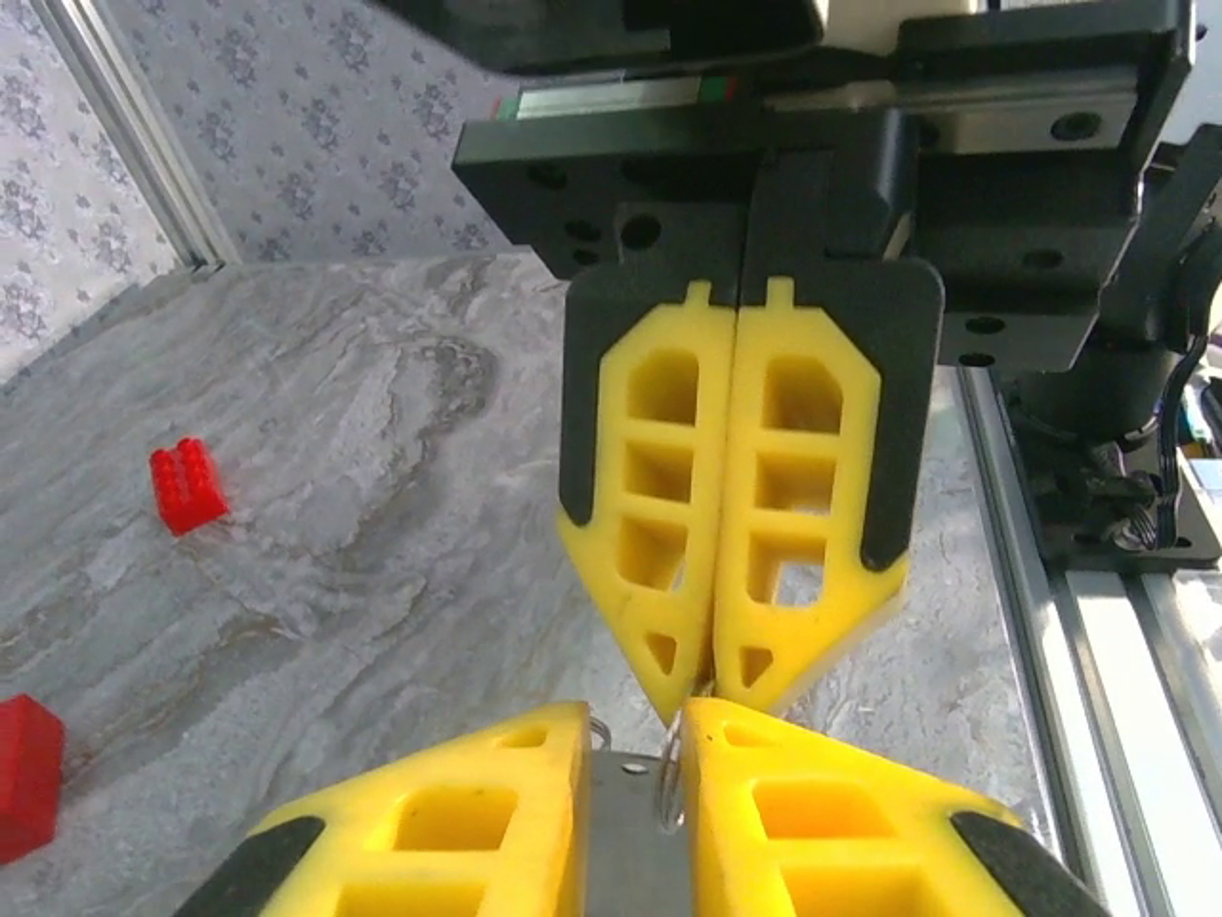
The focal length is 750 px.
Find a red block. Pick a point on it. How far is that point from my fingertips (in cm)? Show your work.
Where the fingertips would meet: pixel (630, 741), depth ≈ 9.3 cm
Red block: pixel (31, 734), depth ≈ 31.8 cm
Ahead = object depth − fingertip depth = 31.8 − 9.3 = 22.5 cm
Right of the fingertips ≈ -25.4 cm
Down from the fingertips ≈ 8.3 cm
Distance = √(ahead² + right² + down²) = √(22.5² + (-25.4)² + 8.3²) = 34.9 cm
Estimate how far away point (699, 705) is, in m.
0.086
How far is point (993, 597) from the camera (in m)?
0.325
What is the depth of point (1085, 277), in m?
0.121
